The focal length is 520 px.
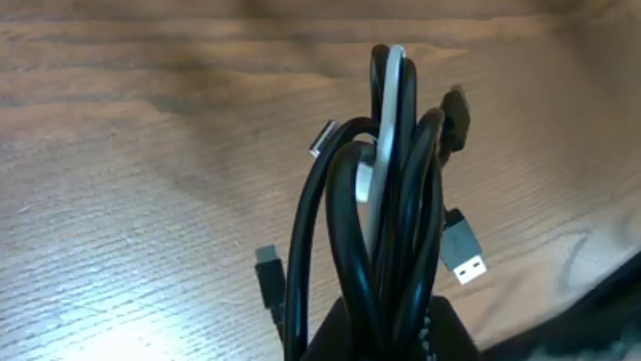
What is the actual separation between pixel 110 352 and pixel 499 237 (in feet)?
0.871

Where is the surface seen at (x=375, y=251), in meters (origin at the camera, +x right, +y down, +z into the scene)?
(0.010, 0.013, 0.095)

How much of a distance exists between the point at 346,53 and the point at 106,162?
141 mm

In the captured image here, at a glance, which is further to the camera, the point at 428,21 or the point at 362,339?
the point at 428,21

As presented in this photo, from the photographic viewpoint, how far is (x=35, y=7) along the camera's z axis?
0.235 m

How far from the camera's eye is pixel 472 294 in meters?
0.380

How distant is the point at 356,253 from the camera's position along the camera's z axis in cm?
9.1

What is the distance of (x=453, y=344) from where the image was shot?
2.89 inches

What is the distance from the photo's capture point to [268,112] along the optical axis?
28.9cm

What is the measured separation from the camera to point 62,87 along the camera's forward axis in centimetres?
24.4

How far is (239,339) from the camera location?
0.299m

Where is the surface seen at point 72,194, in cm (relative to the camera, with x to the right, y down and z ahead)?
(-11.0, 0.5, 25.2)

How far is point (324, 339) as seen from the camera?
0.078 meters

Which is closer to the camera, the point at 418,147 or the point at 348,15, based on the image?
the point at 418,147

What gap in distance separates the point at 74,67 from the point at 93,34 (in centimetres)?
1.7

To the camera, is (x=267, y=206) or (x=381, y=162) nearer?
(x=381, y=162)
